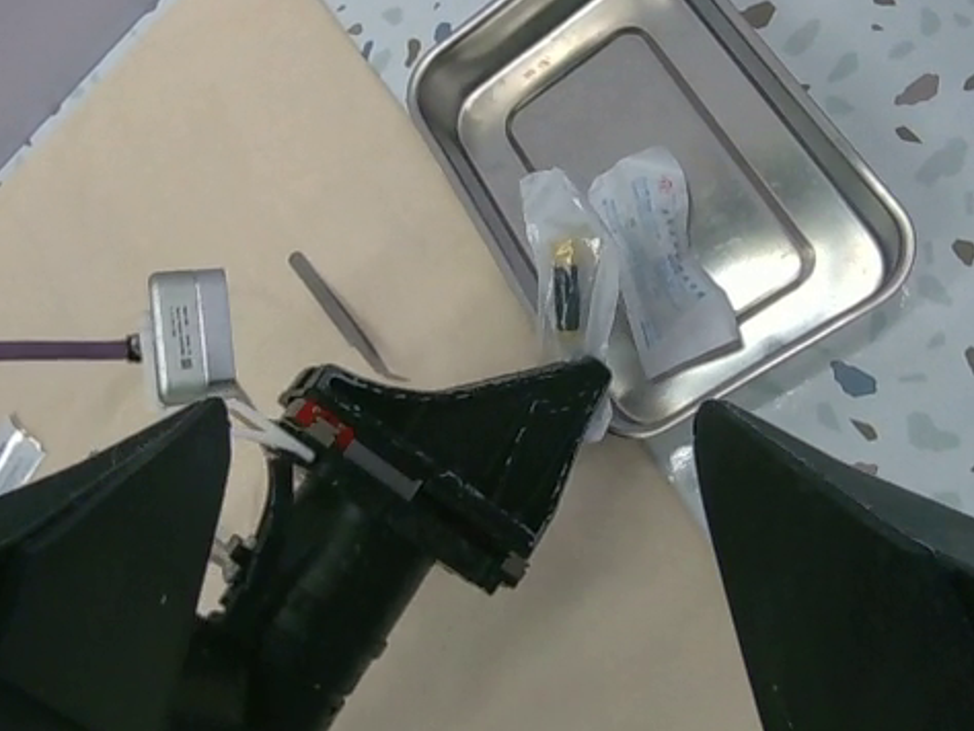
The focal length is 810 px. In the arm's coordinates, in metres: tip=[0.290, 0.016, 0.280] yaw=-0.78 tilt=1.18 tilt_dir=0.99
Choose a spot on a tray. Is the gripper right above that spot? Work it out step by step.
Tray: at (613, 54)
Spot straight below the gripper: (713, 491)
Error right in the image ≈ -0.034 m
Error up in the image ≈ 0.235 m
Image right, in the arm's axes = (cos(yaw), sin(yaw)) = (cos(-0.78), sin(-0.78)) = (0.711, -0.703)
Image up, in the arm's axes = (-sin(yaw), cos(yaw)) = (0.703, 0.711)
Move = error right × image right + error up × image up = -0.034 × (0.711, -0.703) + 0.235 × (0.703, 0.711) = (0.141, 0.191) m
New position = tip + move = (0.290, 0.016) + (0.141, 0.191) = (0.431, 0.207) m
Length of the move = √(0.141² + 0.191²) = 0.237 m
Lined up (within 0.02 m)? 0.237 ≥ 0.02, so no
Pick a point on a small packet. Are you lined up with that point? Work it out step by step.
Small packet: at (679, 311)
Spot straight below the gripper: (713, 491)
Error right in the image ≈ -0.008 m
Error up in the image ≈ 0.086 m
Image right, in the arm's axes = (cos(yaw), sin(yaw)) = (cos(-0.78), sin(-0.78)) = (0.711, -0.703)
Image up, in the arm's axes = (-sin(yaw), cos(yaw)) = (0.703, 0.711)
Move = error right × image right + error up × image up = -0.008 × (0.711, -0.703) + 0.086 × (0.703, 0.711) = (0.055, 0.067) m
New position = tip + move = (0.290, 0.016) + (0.055, 0.067) = (0.345, 0.083) m
Length of the move = √(0.055² + 0.067²) = 0.087 m
Lined up (within 0.02 m)? 0.087 ≥ 0.02, so no
